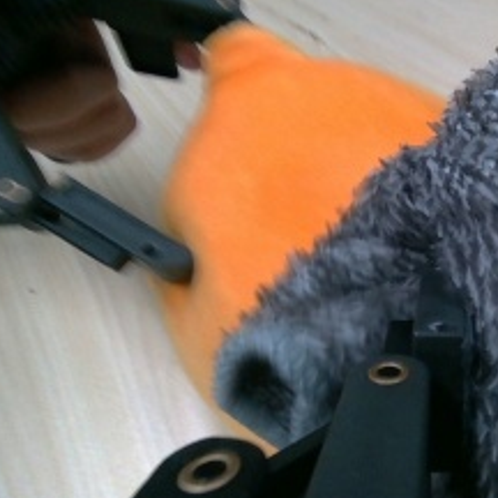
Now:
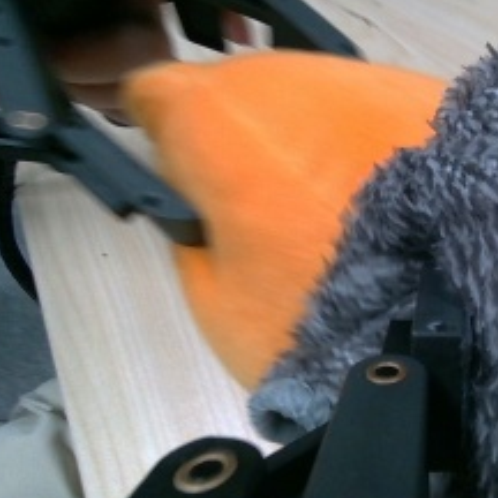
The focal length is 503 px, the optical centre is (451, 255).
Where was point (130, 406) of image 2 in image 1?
[60, 458]
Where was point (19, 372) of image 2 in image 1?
out of view
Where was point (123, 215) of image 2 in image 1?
moved
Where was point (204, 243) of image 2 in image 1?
moved
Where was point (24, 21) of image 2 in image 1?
moved
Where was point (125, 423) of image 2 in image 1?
[54, 477]
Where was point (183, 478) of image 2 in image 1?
on the gripper
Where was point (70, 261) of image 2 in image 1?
out of view
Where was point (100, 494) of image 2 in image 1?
out of view
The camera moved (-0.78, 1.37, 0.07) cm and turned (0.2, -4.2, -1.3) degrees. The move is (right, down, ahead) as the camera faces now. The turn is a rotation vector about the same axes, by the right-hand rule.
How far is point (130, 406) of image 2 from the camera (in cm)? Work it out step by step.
In image 1: (60, 458)
Lens distortion: small
Without the rotation = (60, 458) rotated by (-0.2, 4.2, 1.3) degrees = (111, 441)
Parallax in y = 441 - 406 = 35 px
Pixels from centre = 441 - 255 = 186 px
Depth = (focal length · move down - pixels from centre · move ahead) / parallax = (503 · 1.37 - 186 · 0.07) / 35 = (689.11 - 13.02) / 35 = 676.09 / 35 = 19.3 cm
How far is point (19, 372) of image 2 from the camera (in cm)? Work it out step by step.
In image 1: out of view, so can't triangulate
Depth by eye ≈ 104.1 cm
